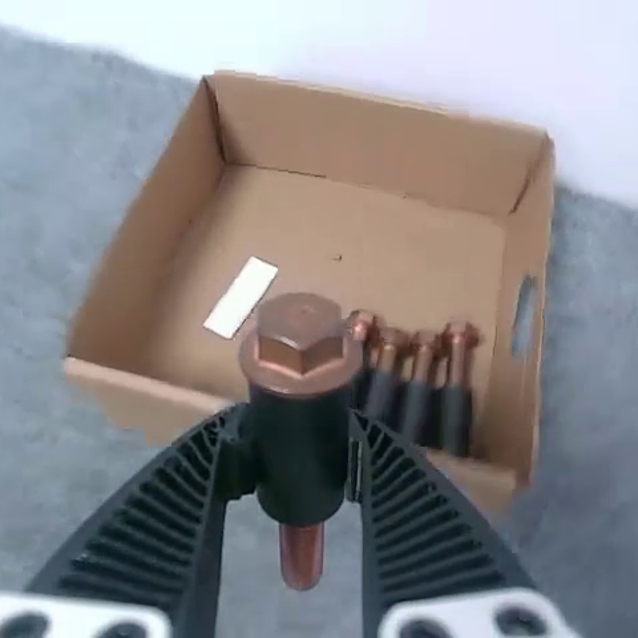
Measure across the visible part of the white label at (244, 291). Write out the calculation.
True size ~ 5.1 cm
Edges: (215, 333), (266, 262)
Size in the image = sqrt((266 - 215)**2 + (333 - 262)**2) = 87 px
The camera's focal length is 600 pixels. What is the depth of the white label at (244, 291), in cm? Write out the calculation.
Distance from the camera = focal length * true size / size in the image = 600 * 5.1 / 87 = 35.2 cm
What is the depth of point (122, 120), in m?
0.400
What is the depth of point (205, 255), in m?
0.346
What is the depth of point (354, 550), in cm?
27.6
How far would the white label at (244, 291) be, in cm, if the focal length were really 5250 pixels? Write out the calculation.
Distance from the camera = focal length * true size / size in the image = 5250 * 5.1 / 87 = 307.8 cm
